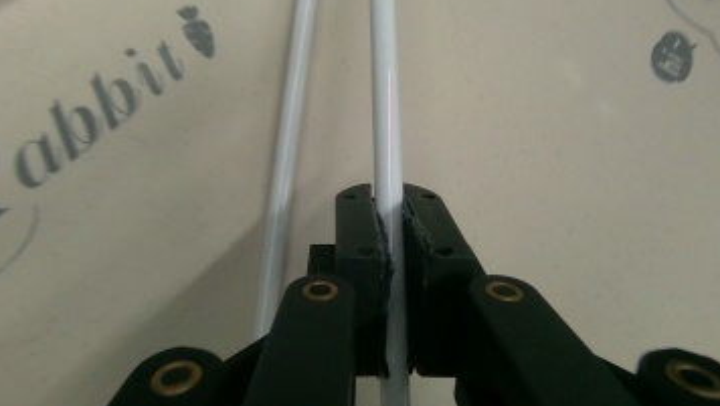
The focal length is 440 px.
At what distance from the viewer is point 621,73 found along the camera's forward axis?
0.182 m

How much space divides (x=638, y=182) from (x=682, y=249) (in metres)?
0.028

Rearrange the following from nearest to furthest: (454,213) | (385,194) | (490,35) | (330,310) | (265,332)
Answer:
(330,310)
(385,194)
(265,332)
(454,213)
(490,35)

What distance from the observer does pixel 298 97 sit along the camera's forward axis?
0.143 meters

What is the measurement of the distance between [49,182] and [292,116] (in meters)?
0.071

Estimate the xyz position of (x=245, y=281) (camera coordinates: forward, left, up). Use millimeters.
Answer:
(122, 32, -22)

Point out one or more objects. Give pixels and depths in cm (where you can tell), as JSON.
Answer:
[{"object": "stick", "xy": [383, 104]}, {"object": "tray", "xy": [547, 176], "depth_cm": 15.7}]

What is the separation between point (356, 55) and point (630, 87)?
0.374ft

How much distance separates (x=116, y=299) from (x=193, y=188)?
36 mm

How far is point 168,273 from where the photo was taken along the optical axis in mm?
118

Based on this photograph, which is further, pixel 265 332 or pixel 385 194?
pixel 265 332

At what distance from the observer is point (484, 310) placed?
0.217 feet

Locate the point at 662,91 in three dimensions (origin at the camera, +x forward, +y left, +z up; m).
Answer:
(0.184, -0.125, 0.046)

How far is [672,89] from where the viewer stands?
0.185 meters

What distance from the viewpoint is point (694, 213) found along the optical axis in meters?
0.168

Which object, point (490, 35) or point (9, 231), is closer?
point (9, 231)

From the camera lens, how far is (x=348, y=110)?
0.479 ft

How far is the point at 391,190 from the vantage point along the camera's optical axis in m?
0.097
